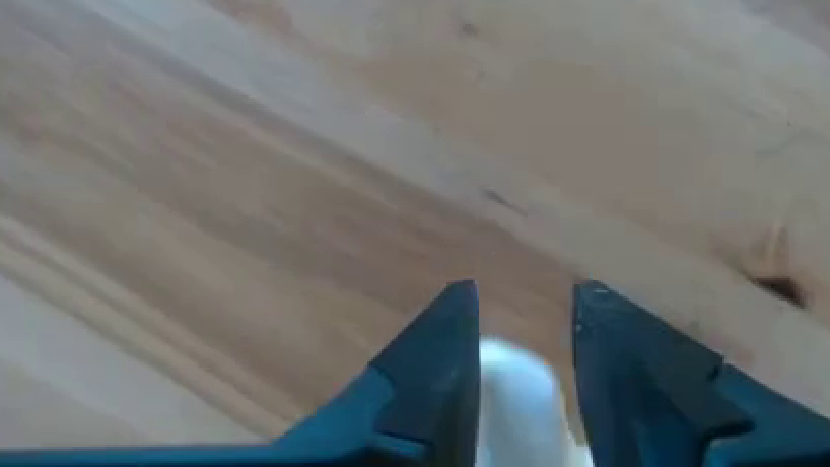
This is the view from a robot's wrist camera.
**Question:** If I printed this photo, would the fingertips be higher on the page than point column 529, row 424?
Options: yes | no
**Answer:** yes

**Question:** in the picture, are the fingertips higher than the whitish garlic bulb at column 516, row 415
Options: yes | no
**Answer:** yes

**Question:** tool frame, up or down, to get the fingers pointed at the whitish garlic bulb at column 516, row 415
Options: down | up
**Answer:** down

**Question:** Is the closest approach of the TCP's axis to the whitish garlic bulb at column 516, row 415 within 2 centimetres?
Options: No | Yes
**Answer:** No

